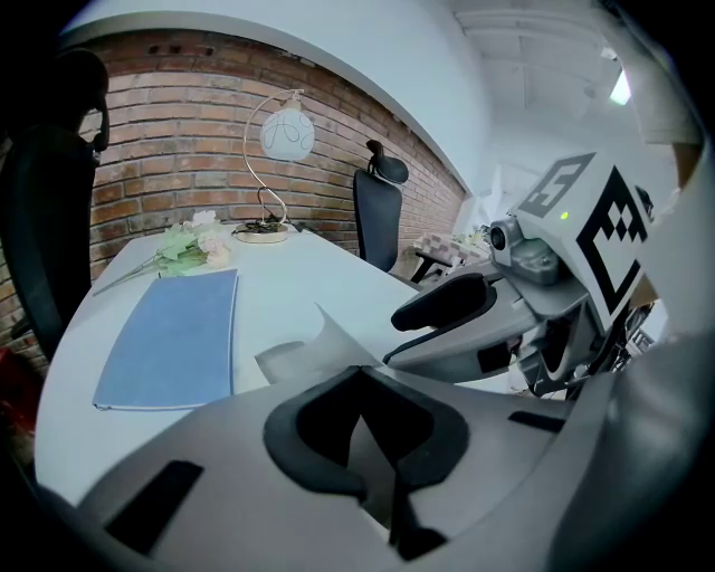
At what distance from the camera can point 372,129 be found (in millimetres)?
721

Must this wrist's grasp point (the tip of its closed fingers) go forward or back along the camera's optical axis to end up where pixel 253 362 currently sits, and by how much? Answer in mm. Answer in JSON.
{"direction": "forward", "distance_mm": 26}

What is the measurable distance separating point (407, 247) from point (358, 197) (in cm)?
110.1

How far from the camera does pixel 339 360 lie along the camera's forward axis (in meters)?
0.162

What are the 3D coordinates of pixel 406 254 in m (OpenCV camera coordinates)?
(0.444, -0.315, 1.674)

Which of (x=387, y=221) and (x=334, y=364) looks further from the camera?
(x=387, y=221)

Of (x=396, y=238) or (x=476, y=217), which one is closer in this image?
(x=396, y=238)

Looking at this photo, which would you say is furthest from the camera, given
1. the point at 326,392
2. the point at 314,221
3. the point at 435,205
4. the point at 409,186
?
the point at 435,205

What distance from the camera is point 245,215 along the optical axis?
54.4 cm

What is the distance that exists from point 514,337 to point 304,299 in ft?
0.780

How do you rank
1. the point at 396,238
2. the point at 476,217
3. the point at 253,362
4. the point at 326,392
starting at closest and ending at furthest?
the point at 326,392 < the point at 253,362 < the point at 396,238 < the point at 476,217

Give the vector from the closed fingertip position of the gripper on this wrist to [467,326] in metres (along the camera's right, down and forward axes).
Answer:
(0.051, -0.030, -0.025)

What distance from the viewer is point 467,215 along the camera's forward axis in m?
2.365

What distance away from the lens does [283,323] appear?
0.191 metres

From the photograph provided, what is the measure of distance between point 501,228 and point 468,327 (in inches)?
3.14

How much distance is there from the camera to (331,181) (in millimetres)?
739

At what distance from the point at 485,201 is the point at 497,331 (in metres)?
3.653

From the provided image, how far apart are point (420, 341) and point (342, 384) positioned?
5.4 cm

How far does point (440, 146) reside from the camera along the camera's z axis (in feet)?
3.308

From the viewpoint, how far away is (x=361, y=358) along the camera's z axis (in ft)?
0.562

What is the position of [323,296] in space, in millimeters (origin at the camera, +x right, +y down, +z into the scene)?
(-61, 18, 258)

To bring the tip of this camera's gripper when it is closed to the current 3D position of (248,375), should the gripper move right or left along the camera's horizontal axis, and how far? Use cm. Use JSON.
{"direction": "left", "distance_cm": 11.0}

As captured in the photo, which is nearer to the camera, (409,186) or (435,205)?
(409,186)

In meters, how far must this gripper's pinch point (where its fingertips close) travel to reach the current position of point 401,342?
0.108

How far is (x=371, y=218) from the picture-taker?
28.82 inches

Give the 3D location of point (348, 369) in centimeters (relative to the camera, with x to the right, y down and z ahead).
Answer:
(-0.9, 5.4, 10.1)

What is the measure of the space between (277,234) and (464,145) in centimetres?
198.7
